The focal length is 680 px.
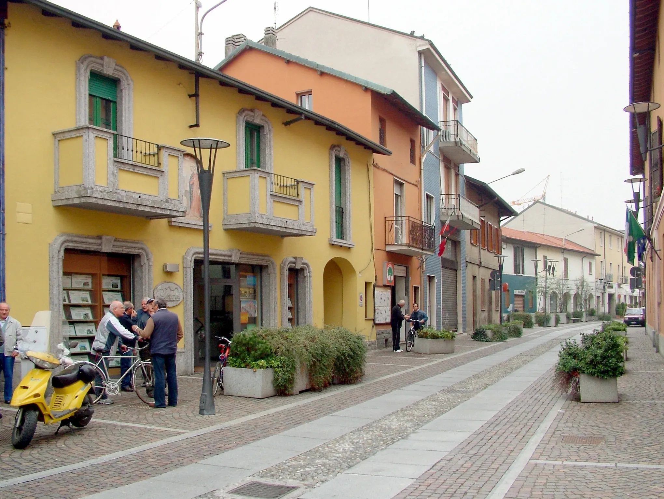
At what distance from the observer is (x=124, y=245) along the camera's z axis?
1278 centimetres

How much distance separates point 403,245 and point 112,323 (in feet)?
46.7

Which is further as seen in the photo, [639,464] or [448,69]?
[448,69]

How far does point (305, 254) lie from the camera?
728 inches

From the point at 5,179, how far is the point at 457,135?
21986 mm

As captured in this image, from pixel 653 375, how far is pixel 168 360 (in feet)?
33.0

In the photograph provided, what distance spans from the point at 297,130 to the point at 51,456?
1257 cm

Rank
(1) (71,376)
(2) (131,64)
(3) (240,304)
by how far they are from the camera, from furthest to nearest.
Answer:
(3) (240,304) → (2) (131,64) → (1) (71,376)

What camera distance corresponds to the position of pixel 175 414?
978 cm

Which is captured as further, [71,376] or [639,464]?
[71,376]

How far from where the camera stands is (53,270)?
11.3m

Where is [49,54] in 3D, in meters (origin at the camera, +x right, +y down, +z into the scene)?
(-4.81, -3.32, 11.59)

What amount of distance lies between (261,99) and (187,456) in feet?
36.4

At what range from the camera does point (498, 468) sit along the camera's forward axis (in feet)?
21.9

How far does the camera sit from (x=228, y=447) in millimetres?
7711

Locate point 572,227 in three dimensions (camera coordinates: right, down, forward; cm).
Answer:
(2448, -229, 6931)

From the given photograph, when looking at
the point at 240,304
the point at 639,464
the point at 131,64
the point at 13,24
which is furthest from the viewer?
the point at 240,304

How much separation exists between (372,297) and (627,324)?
33934 millimetres

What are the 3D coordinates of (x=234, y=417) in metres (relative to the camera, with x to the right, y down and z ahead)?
(-1.38, 2.37, 9.59)

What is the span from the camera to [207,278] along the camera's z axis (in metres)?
10.2

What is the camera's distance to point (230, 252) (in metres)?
15.5

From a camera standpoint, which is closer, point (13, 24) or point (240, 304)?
point (13, 24)

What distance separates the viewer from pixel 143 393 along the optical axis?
11688mm
